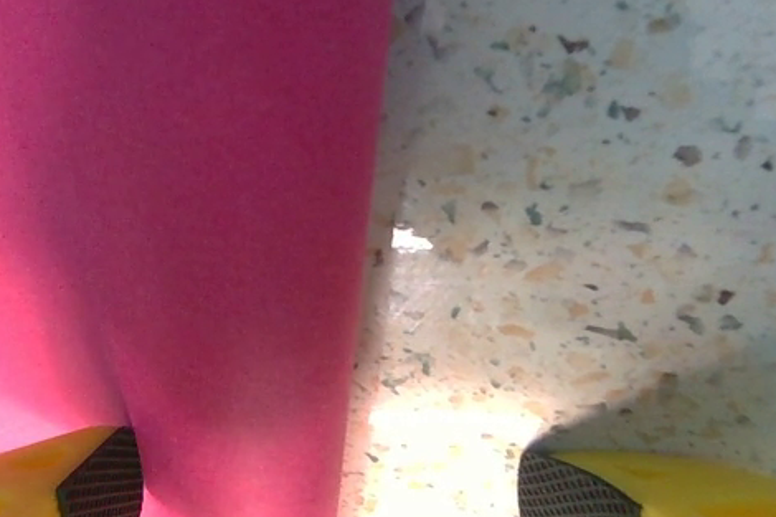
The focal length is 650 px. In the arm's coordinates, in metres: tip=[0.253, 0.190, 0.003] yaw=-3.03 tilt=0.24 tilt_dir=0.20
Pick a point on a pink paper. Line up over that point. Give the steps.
Pink paper: at (98, 33)
Spot straight below the gripper: (347, 457)
Error right in the picture ≈ -0.027 m
Error up in the picture ≈ 0.059 m
Picture right, in the arm's axes = (cos(yaw), sin(yaw)) = (cos(-3.03), sin(-3.03)) = (-0.994, -0.111)
Picture up, in the arm's axes = (-sin(yaw), cos(yaw)) = (0.111, -0.994)
Move = error right × picture right + error up × picture up = -0.027 × (-0.994, -0.111) + 0.059 × (0.111, -0.994) = (0.033, -0.056) m
Target = tip + move = (0.253, 0.190) + (0.033, -0.056) = (0.286, 0.134) m
Distance to move = √(0.033² + (-0.056)²) = 0.065 m
Lined up before the move (within 0.02 m)? 0.065 ≥ 0.02, so no
